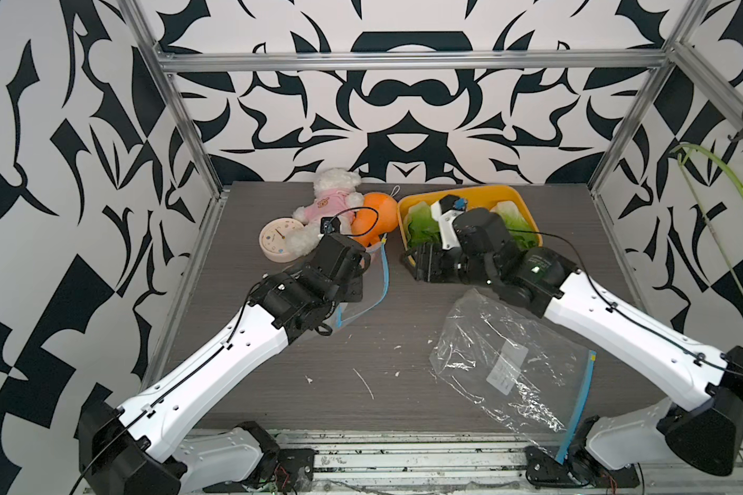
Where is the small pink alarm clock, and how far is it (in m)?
(273, 245), 1.051 m
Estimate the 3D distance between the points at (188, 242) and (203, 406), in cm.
81.9
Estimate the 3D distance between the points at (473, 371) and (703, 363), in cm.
49.4
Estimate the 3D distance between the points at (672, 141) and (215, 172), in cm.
123.9
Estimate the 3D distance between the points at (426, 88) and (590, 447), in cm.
83.5
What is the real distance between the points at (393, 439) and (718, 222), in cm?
80.3
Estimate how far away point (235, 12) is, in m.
0.874
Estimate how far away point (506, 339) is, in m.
0.901
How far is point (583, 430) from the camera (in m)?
0.680
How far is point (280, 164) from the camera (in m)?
1.206
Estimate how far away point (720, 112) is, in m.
0.788
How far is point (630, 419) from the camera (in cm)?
57.2
